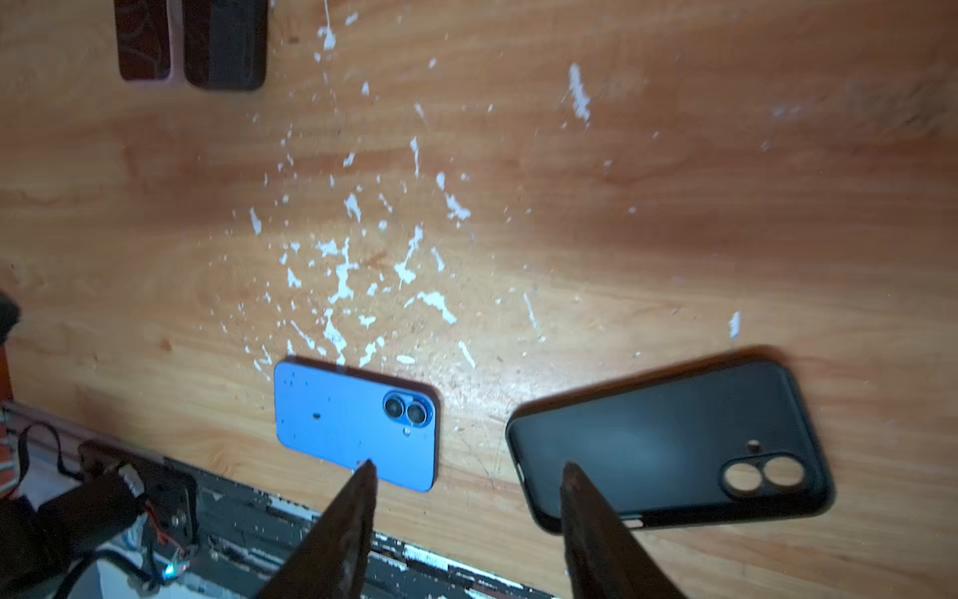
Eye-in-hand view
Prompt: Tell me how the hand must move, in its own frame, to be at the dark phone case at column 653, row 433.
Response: 10.4 cm to the right, 6.2 cm down, 6.9 cm forward

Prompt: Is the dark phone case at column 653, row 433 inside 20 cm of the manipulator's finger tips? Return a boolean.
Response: true

